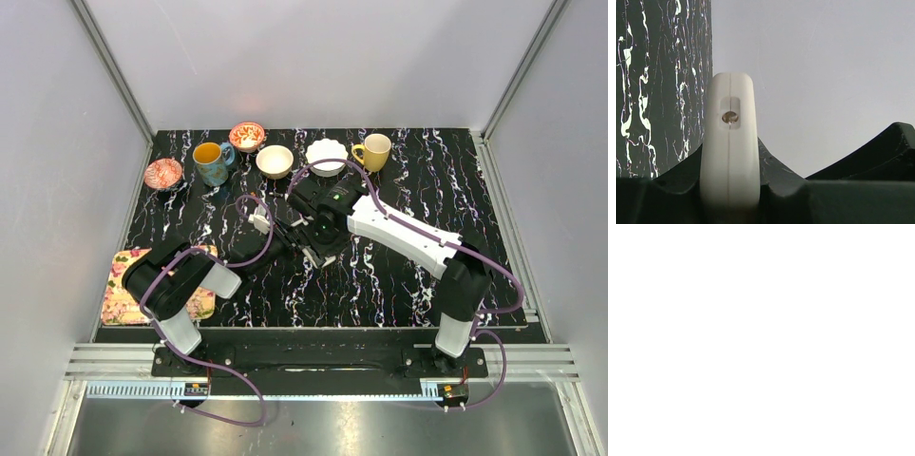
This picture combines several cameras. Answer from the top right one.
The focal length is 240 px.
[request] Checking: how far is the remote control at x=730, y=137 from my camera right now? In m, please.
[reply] approximately 0.071 metres
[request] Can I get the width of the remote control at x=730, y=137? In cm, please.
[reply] approximately 1.6 centimetres
